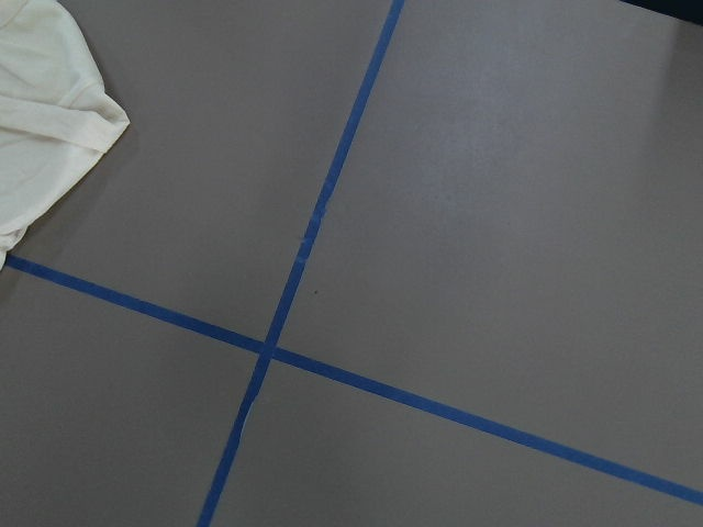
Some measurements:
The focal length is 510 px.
Q: Distance from camera to the surface at (x=353, y=242): does it exceed 7.5 in? Reply YES or NO.
A: YES.
Q: Distance from camera to the surface at (x=151, y=231): does it exceed 30 in? Reply YES or NO.
A: NO.
Q: Distance from camera to the surface at (x=175, y=54): does it exceed 40 in? Reply YES or NO.
A: NO.
